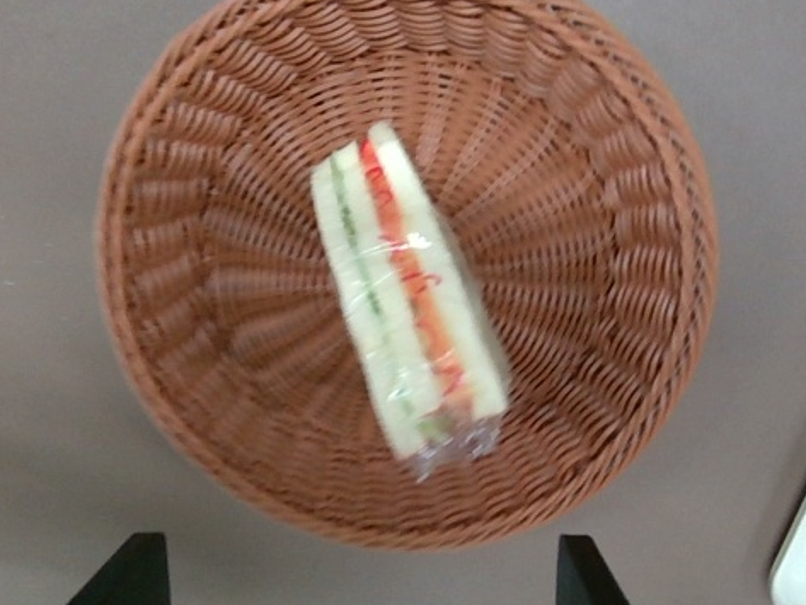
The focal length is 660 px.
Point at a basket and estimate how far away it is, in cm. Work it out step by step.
Position in the image: (583, 171)
Edges: (99, 247), (716, 247)
Size in the image = 716 - 99 = 617 px
True size ~ 28.5 cm
Depth = focal length * true size / size in the image = 660 * 28.5 / 617 = 30.5 cm
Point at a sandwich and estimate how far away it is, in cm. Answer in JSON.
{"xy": [409, 312], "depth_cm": 27.0}
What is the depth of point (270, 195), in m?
0.338
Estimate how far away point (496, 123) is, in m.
0.323
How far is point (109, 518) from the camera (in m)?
0.432
